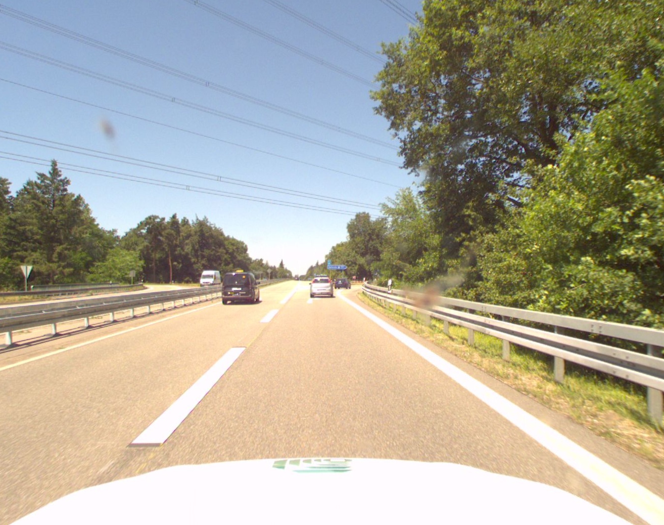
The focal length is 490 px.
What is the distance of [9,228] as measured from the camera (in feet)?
238

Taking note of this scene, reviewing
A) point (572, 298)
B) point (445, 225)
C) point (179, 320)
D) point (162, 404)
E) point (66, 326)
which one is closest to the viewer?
point (162, 404)

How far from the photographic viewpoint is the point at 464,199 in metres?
21.7

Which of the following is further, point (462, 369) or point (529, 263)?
point (529, 263)

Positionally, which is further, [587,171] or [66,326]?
[66,326]

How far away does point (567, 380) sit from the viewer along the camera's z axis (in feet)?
26.0

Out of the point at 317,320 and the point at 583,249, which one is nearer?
the point at 583,249

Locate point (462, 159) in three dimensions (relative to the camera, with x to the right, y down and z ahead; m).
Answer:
(5.69, -4.45, 22.09)

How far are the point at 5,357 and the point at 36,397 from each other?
4.08 metres

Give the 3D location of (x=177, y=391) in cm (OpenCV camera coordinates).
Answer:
(-210, 171, 647)

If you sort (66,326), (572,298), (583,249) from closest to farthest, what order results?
1. (572,298)
2. (583,249)
3. (66,326)

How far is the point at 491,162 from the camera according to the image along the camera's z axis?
2599 cm

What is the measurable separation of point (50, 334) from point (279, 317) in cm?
763

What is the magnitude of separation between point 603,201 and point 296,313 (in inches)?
523

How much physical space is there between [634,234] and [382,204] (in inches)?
1054

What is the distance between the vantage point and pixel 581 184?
10101 mm

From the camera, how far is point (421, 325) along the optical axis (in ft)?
46.2

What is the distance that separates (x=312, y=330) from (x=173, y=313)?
9.38 m

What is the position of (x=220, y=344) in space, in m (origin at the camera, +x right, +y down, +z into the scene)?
(-2.58, 1.85, 10.99)

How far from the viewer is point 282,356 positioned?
9284 millimetres

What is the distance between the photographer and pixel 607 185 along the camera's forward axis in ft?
29.0

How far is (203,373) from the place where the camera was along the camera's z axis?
25.2 ft

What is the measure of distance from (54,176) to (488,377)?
71320 millimetres
